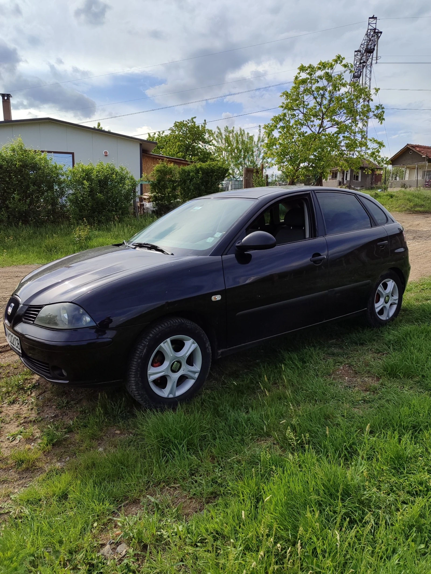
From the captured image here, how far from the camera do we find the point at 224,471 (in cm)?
234

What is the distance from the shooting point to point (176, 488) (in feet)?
7.48

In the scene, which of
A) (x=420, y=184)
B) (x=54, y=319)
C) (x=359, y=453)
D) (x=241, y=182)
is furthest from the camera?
(x=420, y=184)

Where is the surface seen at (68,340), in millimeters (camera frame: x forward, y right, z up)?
(2691, -974, -353)

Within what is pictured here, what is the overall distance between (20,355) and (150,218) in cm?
1058

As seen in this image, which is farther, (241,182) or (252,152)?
(252,152)

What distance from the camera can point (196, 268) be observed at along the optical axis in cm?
316

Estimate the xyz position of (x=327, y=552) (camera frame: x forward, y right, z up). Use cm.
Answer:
(172, 48, -112)

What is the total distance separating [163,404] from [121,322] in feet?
2.28

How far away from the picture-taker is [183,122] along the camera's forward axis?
145 feet

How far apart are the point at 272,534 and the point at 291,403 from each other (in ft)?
4.14

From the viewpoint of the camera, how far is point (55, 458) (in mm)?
2633

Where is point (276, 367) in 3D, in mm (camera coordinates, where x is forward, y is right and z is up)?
(3730, 558, -742)

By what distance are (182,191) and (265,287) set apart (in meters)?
11.7

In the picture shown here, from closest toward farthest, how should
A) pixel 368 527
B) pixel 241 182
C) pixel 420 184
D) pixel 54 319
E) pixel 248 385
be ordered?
pixel 368 527, pixel 54 319, pixel 248 385, pixel 241 182, pixel 420 184

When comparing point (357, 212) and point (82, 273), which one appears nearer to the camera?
point (82, 273)

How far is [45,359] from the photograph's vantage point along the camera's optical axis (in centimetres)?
280

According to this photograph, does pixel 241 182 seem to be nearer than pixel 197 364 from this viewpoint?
No

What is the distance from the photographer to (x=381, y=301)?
4.60 metres

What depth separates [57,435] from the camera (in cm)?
284

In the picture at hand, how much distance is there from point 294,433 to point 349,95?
17152 mm

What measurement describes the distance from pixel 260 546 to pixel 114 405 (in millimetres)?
1694

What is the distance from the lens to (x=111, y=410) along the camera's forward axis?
10.1 feet
